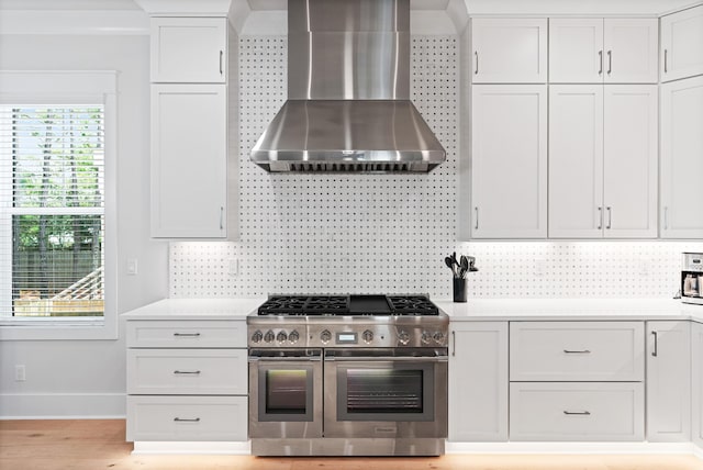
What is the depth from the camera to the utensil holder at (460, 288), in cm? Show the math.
Edges: (459, 277), (459, 302)
Actual size across the line of sight: about 16.7 cm
Size in the image = 302 - 277 = 25 px
Focal length: about 540 px
Distance from the camera = focal length * actual size / size in the image = 540 * 16.7 / 25 = 360.7 cm
